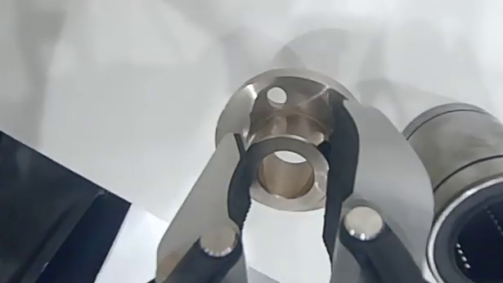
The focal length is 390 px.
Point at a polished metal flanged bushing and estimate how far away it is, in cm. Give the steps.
Position in the image: (283, 110)
Opposite edges: (260, 202), (295, 70)
Apparent span = √((295 - 260)² + (202 - 70)²) = 137 px
Actual span ≈ 4.7 cm
Depth = focal length · actual span / apparent span = 390 · 4.7 / 137 = 13.4 cm
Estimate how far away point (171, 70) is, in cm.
18.4
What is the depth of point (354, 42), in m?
0.170
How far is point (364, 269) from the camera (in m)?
0.081
